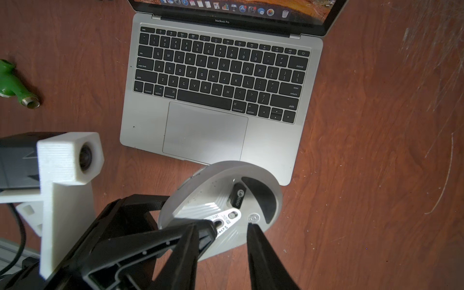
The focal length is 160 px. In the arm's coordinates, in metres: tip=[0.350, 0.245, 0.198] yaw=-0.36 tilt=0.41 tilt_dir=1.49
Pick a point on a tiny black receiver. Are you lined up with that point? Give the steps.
Tiny black receiver: pixel (239, 190)
Spot straight below the gripper: (230, 206)
Error right in the picture: about 0.007 m
Error up in the picture: about 0.012 m
Picture right, in the arm's axes = (cos(yaw), sin(yaw)) = (cos(-0.36), sin(-0.36)) = (0.936, -0.352)
Picture up, in the arm's axes = (-sin(yaw), cos(yaw)) = (0.352, 0.936)
Move = error right * picture right + error up * picture up = 0.007 * (0.936, -0.352) + 0.012 * (0.352, 0.936) = (0.011, 0.009) m
New position = tip + move = (0.350, 0.245) + (0.011, 0.009) = (0.361, 0.254) m
Distance to move = sqrt(0.011^2 + 0.009^2) = 0.014 m
Lined up (within 0.02 m)? 0.014 < 0.02, so yes
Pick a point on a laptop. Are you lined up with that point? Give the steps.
Laptop: pixel (224, 59)
Spot straight below the gripper: (230, 206)
Error right in the picture: about -0.023 m
Error up in the picture: about 0.162 m
Picture right, in the arm's axes = (cos(yaw), sin(yaw)) = (cos(-0.36), sin(-0.36)) = (0.936, -0.352)
Picture up, in the arm's axes = (-sin(yaw), cos(yaw)) = (0.352, 0.936)
Move = error right * picture right + error up * picture up = -0.023 * (0.936, -0.352) + 0.162 * (0.352, 0.936) = (0.035, 0.160) m
New position = tip + move = (0.350, 0.245) + (0.035, 0.160) = (0.385, 0.405) m
Distance to move = sqrt(0.035^2 + 0.160^2) = 0.164 m
Lined up (within 0.02 m)? 0.164 >= 0.02, so no
